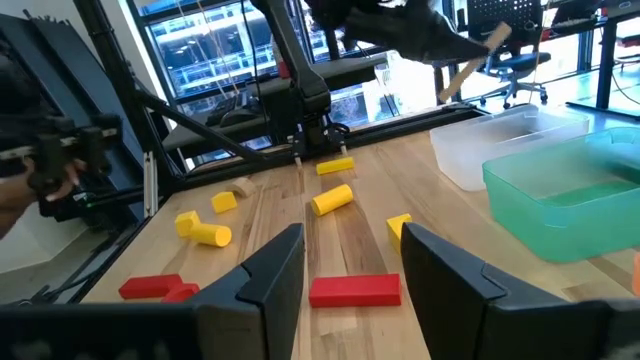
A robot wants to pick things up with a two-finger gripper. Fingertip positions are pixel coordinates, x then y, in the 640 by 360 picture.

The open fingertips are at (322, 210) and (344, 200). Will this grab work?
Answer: No

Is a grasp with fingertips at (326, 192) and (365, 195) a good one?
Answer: No

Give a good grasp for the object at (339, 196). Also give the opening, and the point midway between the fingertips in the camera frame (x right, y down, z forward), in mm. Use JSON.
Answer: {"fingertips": [[309, 217], [356, 193]], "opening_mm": 89, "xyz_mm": [10, 36, 505]}

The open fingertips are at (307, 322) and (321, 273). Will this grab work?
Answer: Yes

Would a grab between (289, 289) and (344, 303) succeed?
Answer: No

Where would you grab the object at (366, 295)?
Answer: [[325, 323], [376, 269]]

